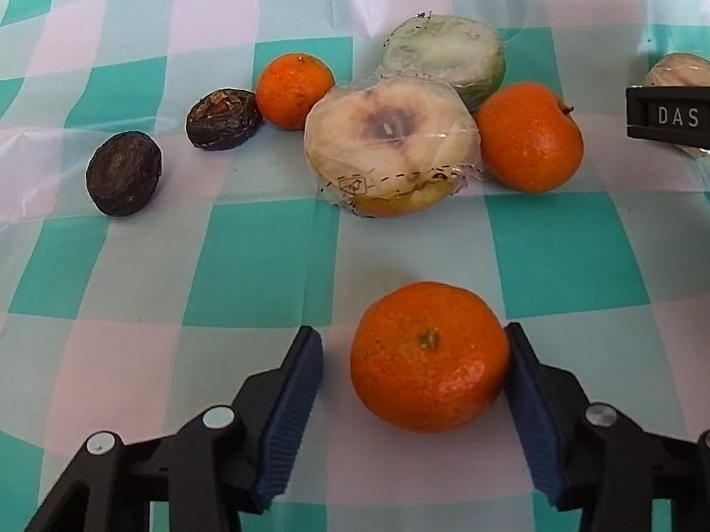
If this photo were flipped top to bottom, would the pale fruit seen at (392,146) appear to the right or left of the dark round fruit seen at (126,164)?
Right
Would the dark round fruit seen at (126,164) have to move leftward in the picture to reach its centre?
No
